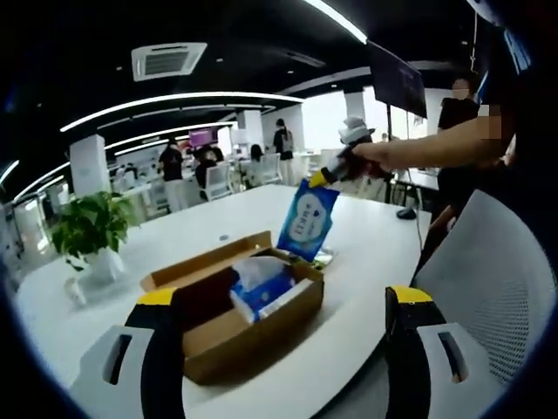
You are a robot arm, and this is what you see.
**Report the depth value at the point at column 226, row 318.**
Around 0.32 meters.

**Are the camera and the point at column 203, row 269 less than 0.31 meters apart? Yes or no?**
no

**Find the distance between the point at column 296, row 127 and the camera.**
5.90 meters, roughly.

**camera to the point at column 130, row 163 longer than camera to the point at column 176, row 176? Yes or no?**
yes

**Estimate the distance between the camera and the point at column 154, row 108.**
Estimated at 3.55 meters.

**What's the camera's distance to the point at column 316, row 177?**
Maybe 0.41 meters.

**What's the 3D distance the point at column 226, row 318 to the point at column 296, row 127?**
Looks like 6.34 meters.

